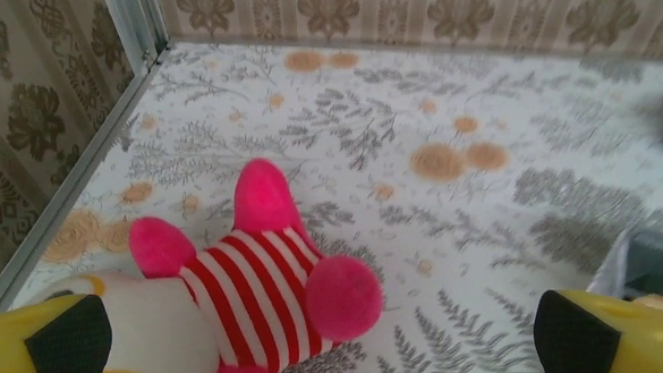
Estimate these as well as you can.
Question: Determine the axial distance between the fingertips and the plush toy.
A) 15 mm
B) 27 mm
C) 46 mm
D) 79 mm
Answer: D

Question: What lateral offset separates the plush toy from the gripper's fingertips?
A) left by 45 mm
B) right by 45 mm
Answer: A

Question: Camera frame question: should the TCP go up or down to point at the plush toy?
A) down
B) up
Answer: A

